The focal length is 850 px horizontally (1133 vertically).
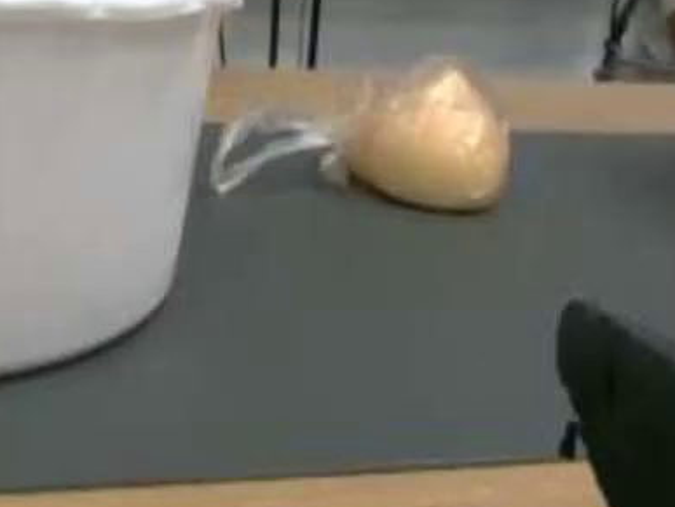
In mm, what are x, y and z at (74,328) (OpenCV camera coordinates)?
(-87, 18, 269)

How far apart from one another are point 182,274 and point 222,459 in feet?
0.39

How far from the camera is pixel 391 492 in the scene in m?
0.25

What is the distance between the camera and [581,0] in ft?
11.58

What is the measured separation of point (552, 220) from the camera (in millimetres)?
498

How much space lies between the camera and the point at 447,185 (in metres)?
0.47

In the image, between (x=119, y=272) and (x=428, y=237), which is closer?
(x=119, y=272)

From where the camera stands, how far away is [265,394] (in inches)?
11.17

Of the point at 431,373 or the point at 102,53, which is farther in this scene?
the point at 431,373

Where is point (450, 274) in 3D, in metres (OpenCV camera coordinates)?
(0.049, 0.007, 0.402)

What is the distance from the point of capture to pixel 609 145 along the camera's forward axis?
2.289 ft

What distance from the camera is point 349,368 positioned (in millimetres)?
310

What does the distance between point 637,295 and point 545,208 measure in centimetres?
11.2

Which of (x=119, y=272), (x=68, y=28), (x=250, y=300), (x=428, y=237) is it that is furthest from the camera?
(x=428, y=237)

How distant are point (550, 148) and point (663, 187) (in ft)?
0.29

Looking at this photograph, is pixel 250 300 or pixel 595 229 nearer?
pixel 250 300

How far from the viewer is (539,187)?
0.56 m

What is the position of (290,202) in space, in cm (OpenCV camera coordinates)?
(-2.7, -2.1, 46.3)

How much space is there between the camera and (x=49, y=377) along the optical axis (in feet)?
0.88

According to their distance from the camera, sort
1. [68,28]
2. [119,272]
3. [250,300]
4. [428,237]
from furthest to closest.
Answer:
[428,237], [250,300], [119,272], [68,28]

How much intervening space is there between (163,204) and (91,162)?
0.04 m

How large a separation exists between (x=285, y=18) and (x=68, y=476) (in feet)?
9.59

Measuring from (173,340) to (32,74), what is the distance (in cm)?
10.4
